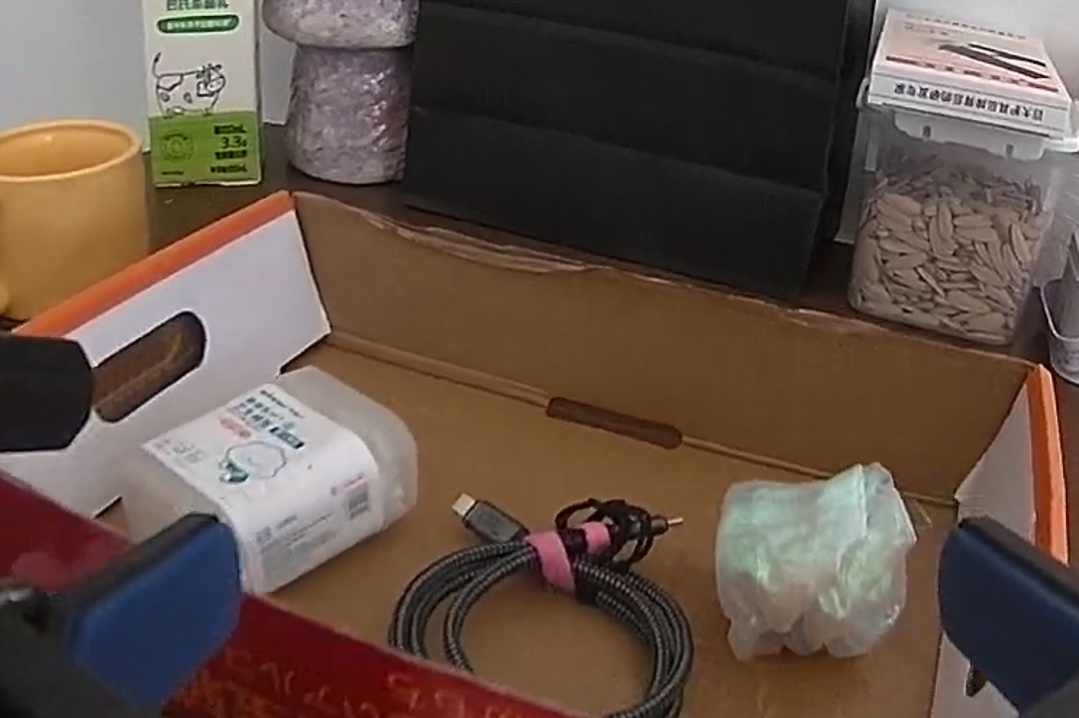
If the white wipes pack were slid straight up to the top edge of the photo, would it still be in the right half? -> no
Splitting the photo down the middle, which half would be safe to throw away if the white wipes pack is needed, right or left? -> right
